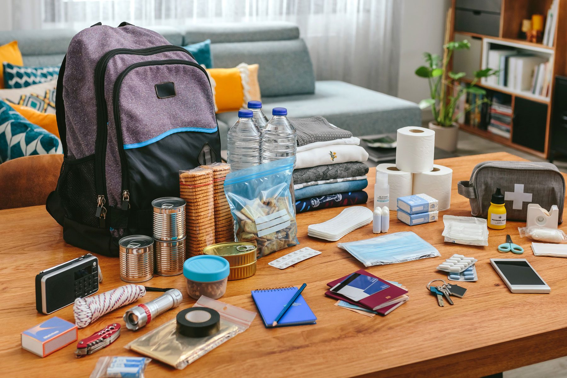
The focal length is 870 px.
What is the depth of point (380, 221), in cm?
178.1
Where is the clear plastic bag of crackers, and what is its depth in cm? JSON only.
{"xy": [263, 205], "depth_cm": 165.6}
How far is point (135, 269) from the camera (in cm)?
155.5
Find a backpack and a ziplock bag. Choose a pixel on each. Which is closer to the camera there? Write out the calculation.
Backpack: pixel (126, 131), depth ≈ 160.3 cm
Ziplock bag: pixel (187, 346), depth ≈ 137.3 cm
Depths: 137.3 < 160.3
Closer: ziplock bag
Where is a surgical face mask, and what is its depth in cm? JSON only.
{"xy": [390, 249], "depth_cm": 168.7}
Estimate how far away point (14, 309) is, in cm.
147.7
